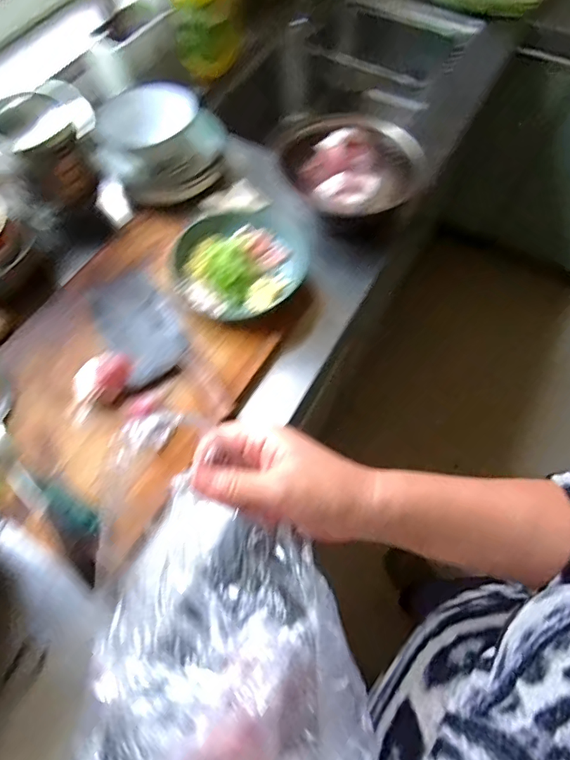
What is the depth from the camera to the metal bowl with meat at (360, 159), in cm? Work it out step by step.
Edge pixels: (279, 165), (425, 165)
True span parallel to the image plane ≈ 24.5 cm
Apparent span = 425 − 279 = 146 px
Focal length ≈ 480 px
Depth = focal length × true span ÷ apparent span = 480 × 24.5 ÷ 146 = 80.5 cm
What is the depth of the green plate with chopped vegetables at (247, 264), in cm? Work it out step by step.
Edge pixels: (169, 264), (309, 264)
True span parallel to the image plane ≈ 20.6 cm
Apparent span = 309 − 169 = 140 px
Depth = focal length × true span ÷ apparent span = 480 × 20.6 ÷ 140 = 70.6 cm
